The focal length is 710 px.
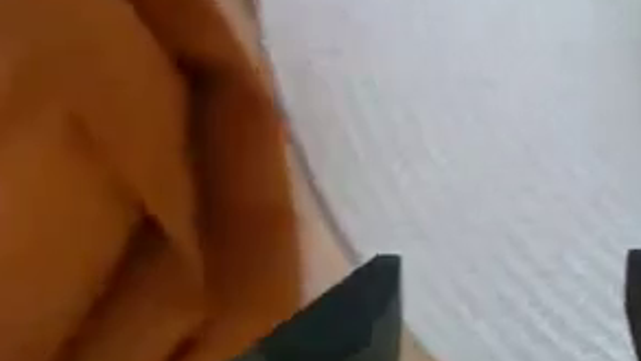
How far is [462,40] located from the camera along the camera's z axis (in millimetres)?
181

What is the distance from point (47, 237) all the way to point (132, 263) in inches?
0.75

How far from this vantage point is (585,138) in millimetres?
174

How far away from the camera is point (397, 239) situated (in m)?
0.170

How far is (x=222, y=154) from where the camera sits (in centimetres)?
17.6

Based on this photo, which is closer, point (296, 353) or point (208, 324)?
point (296, 353)

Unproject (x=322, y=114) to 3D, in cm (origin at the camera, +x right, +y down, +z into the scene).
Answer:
(0.1, -1.6, 17.8)

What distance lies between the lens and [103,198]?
0.574ft

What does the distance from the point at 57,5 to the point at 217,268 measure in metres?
0.075

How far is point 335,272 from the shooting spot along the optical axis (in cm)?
17.0

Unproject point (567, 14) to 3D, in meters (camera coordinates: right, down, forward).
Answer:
(0.067, -0.045, 0.182)

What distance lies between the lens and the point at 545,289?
166mm

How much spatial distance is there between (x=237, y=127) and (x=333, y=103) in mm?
24

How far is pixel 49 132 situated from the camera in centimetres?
18.0

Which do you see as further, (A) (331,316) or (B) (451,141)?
(B) (451,141)

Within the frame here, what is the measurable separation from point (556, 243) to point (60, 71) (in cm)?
12.7

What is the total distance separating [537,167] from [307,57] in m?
0.064

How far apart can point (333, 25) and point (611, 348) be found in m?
0.106

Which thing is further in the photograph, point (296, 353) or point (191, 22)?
point (191, 22)

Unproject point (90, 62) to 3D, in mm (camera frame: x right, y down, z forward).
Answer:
(-53, -28, 181)

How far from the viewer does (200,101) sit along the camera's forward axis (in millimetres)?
180
